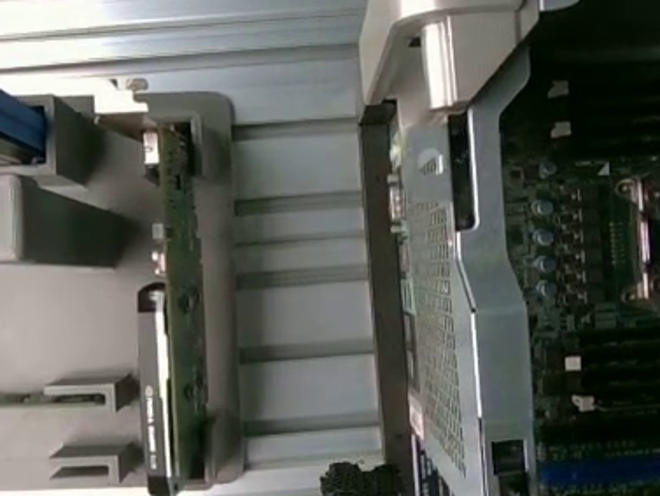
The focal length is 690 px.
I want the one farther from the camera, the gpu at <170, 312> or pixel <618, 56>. pixel <618, 56>
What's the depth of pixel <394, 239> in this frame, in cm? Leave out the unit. 35.6
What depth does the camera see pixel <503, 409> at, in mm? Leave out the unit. 203
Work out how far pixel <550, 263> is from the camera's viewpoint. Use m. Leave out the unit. 0.350
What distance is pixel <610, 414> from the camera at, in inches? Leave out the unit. 13.8
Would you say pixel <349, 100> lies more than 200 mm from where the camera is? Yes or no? yes
